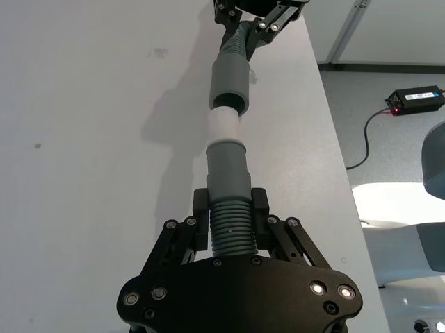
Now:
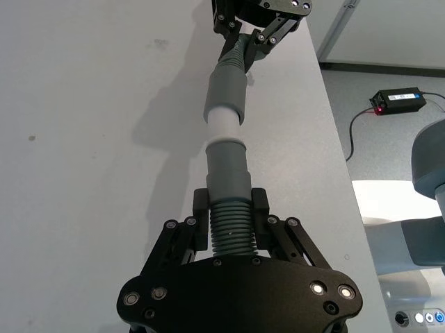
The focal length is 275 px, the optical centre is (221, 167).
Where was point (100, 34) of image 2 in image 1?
[103, 44]
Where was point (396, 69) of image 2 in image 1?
[413, 68]
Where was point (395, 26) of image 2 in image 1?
[410, 23]
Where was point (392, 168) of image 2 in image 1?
[410, 170]
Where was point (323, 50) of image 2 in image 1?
[335, 51]
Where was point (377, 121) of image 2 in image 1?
[394, 122]
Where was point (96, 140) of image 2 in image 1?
[97, 145]
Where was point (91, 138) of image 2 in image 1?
[92, 144]
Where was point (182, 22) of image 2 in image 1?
[182, 29]
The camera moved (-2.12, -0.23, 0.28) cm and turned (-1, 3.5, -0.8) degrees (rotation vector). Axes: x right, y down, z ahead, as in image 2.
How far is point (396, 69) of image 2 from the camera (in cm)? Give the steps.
In image 1: (413, 68)
Lens distortion: small
Without the rotation = (413, 68) rotated by (1, -3.5, 0.8) degrees = (391, 69)
Disparity in x = 391 - 396 = -5 px, too small to triangulate
Depth ≈ 151.6 cm
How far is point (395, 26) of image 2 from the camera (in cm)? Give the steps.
In image 1: (410, 23)
Lens distortion: small
Without the rotation = (410, 23) rotated by (1, -3.5, 0.8) degrees = (390, 25)
Disparity in x = 390 - 395 = -5 px, too small to triangulate
Depth ≈ 124.1 cm
